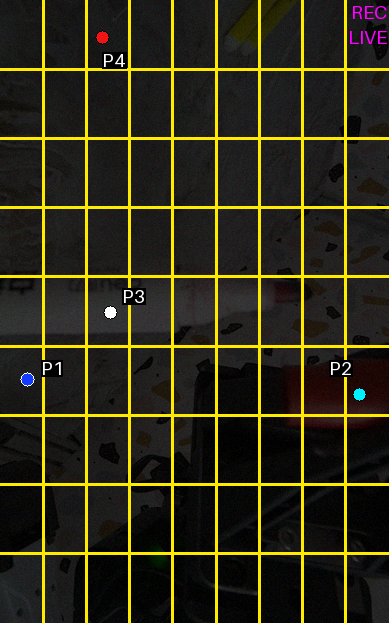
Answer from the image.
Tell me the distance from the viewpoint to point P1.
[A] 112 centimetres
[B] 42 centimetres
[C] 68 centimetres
B

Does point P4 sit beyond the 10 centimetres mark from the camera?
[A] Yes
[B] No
A

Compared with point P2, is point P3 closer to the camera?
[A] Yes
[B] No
A

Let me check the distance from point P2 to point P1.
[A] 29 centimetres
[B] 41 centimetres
B

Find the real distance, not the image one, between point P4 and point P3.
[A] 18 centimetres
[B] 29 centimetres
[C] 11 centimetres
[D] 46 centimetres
B

